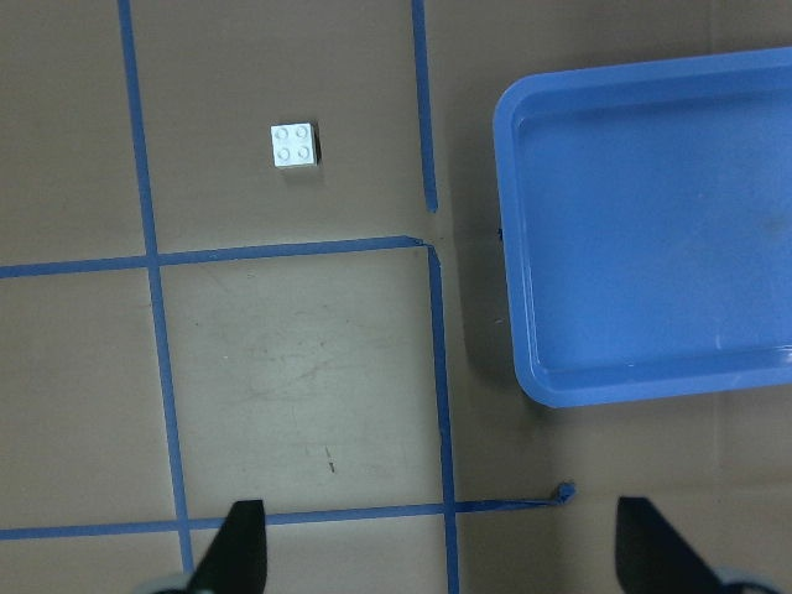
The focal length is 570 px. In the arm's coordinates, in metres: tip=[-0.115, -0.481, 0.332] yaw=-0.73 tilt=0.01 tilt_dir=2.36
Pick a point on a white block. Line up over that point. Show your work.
White block: at (292, 139)
Where the gripper would land: (419, 324)
Error right in the image ≈ -0.103 m
Error up in the image ≈ 0.156 m
Image right, in the arm's axes = (cos(yaw), sin(yaw)) = (cos(-0.73), sin(-0.73)) = (0.745, -0.667)
Image up, in the arm's axes = (-sin(yaw), cos(yaw)) = (0.667, 0.745)
Move = error right * image right + error up * image up = -0.103 * (0.745, -0.667) + 0.156 * (0.667, 0.745) = (0.027, 0.185) m
Target = tip + move = (-0.115, -0.481) + (0.027, 0.185) = (-0.088, -0.296) m
Distance to move = sqrt(0.027^2 + 0.185^2) = 0.187 m
Lined up to begin with (within 0.02 m)? 0.187 >= 0.02, so no
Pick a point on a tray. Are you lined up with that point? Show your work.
Tray: at (645, 173)
Where the gripper would land: (419, 324)
Error right in the image ≈ 0.190 m
Error up in the image ≈ 0.127 m
Image right, in the arm's axes = (cos(yaw), sin(yaw)) = (cos(-0.73), sin(-0.73)) = (0.745, -0.667)
Image up, in the arm's axes = (-sin(yaw), cos(yaw)) = (0.667, 0.745)
Move = error right * image right + error up * image up = 0.190 * (0.745, -0.667) + 0.127 * (0.667, 0.745) = (0.226, -0.032) m
Target = tip + move = (-0.115, -0.481) + (0.226, -0.032) = (0.111, -0.513) m
Distance to move = sqrt(0.226^2 + (-0.032)^2) = 0.228 m
Lined up (within 0.02 m)? 0.228 >= 0.02, so no
